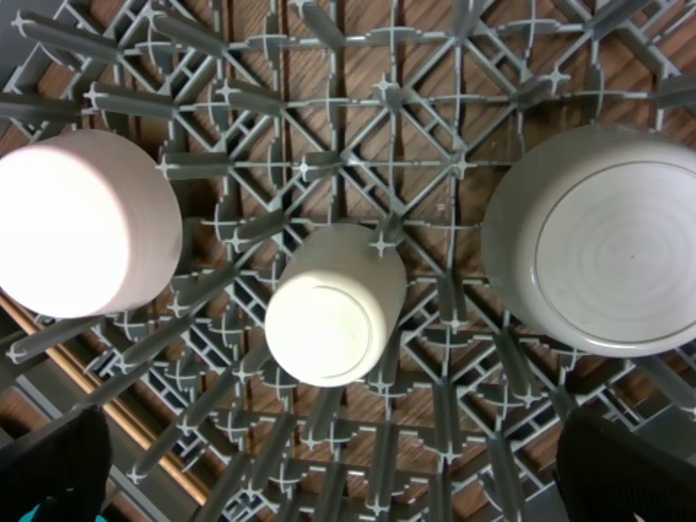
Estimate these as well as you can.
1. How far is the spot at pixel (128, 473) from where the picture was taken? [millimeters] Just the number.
333
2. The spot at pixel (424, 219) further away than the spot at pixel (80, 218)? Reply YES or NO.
YES
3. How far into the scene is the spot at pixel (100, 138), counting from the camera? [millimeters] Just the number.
271
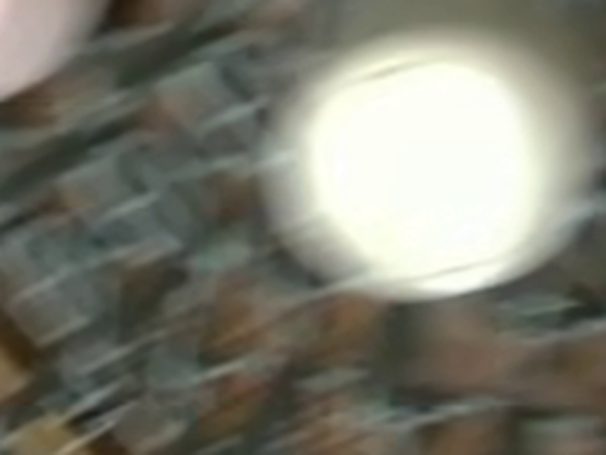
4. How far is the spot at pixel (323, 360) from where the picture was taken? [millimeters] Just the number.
348
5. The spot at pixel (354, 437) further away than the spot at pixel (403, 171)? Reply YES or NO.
YES
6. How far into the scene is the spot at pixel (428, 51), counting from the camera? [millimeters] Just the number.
197
